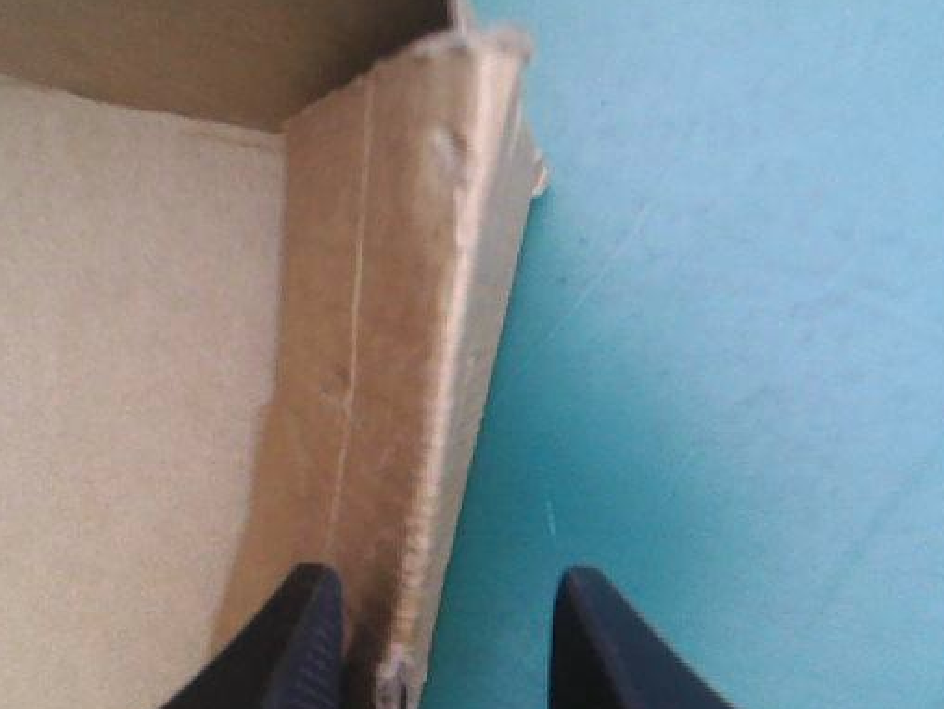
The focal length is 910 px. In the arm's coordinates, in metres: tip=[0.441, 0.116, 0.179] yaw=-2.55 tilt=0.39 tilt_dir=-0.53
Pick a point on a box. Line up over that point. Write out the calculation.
Box: at (180, 244)
Where the gripper would land: (511, 522)
Gap right in the picture ≈ -0.080 m
Gap up in the picture ≈ 0.066 m
Picture right, in the arm's axes = (cos(yaw), sin(yaw)) = (cos(-2.55), sin(-2.55)) = (-0.830, -0.558)
Picture up, in the arm's axes = (-sin(yaw), cos(yaw)) = (0.558, -0.830)
Move = gap right * picture right + gap up * picture up = -0.080 * (-0.830, -0.558) + 0.066 * (0.558, -0.830) = (0.103, -0.010) m
Goal = tip + move = (0.441, 0.116) + (0.103, -0.010) = (0.544, 0.106) m
Distance to move = sqrt(0.103^2 + (-0.010)^2) = 0.103 m
Lined up before moving (within 0.02 m)? 0.103 >= 0.02, so no
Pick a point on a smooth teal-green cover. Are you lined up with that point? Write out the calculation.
Smooth teal-green cover: at (761, 405)
Where the gripper would land: (511, 522)
Gap right in the picture ≈ 0.056 m
Gap up in the picture ≈ 0.030 m
Picture right, in the arm's axes = (cos(yaw), sin(yaw)) = (cos(-2.55), sin(-2.55)) = (-0.830, -0.558)
Picture up, in the arm's axes = (-sin(yaw), cos(yaw)) = (0.558, -0.830)
Move = gap right * picture right + gap up * picture up = 0.056 * (-0.830, -0.558) + 0.030 * (0.558, -0.830) = (-0.030, -0.056) m
Goal = tip + move = (0.441, 0.116) + (-0.030, -0.056) = (0.411, 0.060) m
Distance to move = sqrt((-0.030)^2 + (-0.056)^2) = 0.064 m
Lined up (within 0.02 m)? 0.064 >= 0.02, so no
